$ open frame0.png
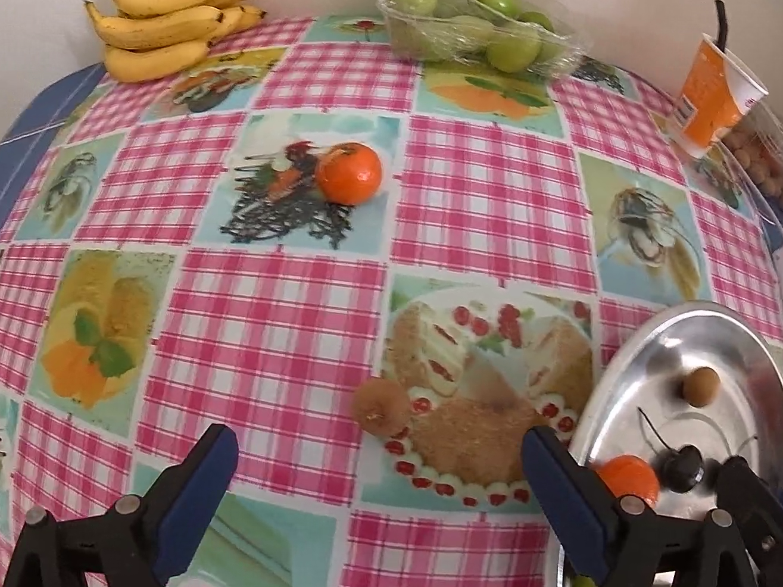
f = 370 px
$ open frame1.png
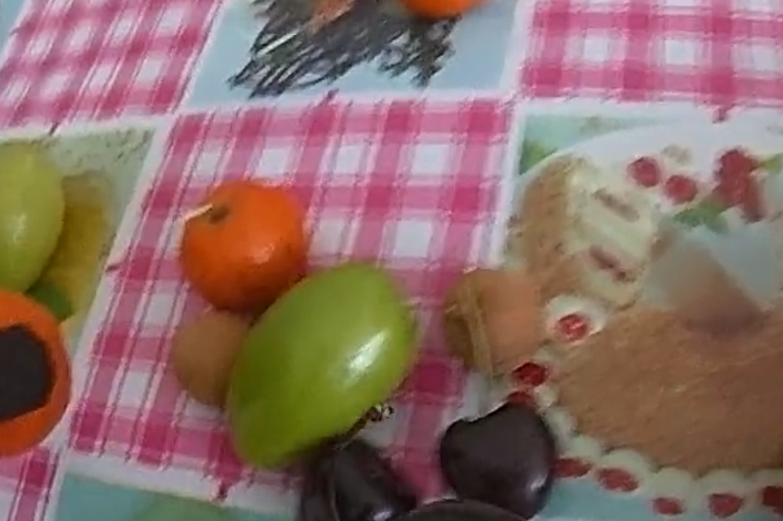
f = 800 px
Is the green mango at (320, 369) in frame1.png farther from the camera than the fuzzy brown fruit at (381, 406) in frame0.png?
yes
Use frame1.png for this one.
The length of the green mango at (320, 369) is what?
approximately 2.1 inches
